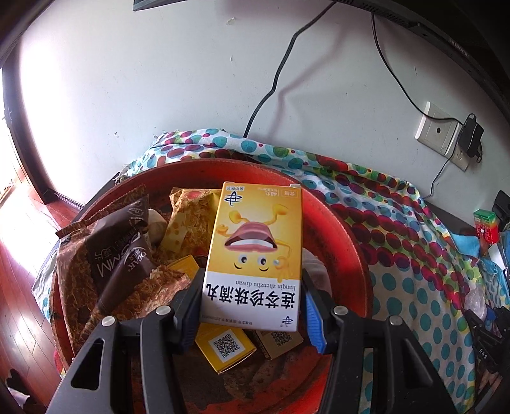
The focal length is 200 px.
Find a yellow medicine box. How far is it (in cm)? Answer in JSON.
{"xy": [252, 282], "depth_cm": 9.3}
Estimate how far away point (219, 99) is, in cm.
32.1
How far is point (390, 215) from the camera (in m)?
0.269
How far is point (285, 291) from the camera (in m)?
0.091
